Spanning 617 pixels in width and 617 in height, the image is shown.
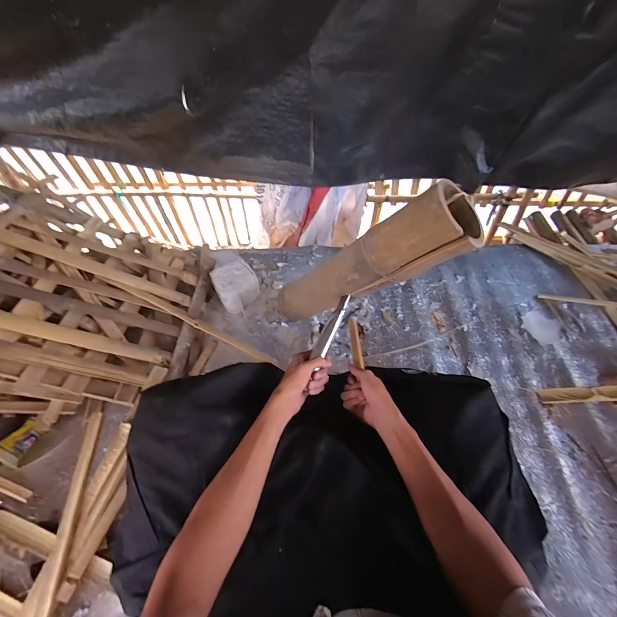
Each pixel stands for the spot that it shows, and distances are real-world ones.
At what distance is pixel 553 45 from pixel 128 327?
1.406 metres

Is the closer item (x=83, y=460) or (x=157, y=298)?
(x=83, y=460)

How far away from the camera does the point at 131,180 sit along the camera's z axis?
157.0 cm

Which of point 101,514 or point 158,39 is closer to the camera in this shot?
point 101,514

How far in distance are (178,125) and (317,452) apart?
50.43 inches

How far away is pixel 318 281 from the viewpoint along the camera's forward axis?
0.658m

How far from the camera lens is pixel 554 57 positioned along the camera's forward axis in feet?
2.898

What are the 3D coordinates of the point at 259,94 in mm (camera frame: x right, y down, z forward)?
(-172, -751, 1061)

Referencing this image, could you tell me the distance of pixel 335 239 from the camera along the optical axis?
61.22 inches

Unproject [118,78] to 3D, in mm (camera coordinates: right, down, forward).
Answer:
(-663, -803, 1053)

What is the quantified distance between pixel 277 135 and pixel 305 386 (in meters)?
0.993

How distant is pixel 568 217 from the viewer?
1118mm

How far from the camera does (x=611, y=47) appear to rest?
34.44 inches

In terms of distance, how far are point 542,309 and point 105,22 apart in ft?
5.319

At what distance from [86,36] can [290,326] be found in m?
1.213

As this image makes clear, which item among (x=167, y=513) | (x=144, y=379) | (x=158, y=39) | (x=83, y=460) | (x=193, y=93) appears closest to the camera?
(x=167, y=513)

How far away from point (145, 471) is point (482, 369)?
0.755 metres

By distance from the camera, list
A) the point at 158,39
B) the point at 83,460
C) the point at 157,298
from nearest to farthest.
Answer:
the point at 83,460, the point at 157,298, the point at 158,39

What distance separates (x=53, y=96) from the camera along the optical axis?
1.210m

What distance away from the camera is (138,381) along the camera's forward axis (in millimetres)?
684

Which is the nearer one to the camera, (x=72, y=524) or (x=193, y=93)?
(x=72, y=524)

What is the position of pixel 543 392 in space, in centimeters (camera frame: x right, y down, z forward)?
(54.5, 19.4, 70.0)

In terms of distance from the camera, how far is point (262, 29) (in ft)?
3.031
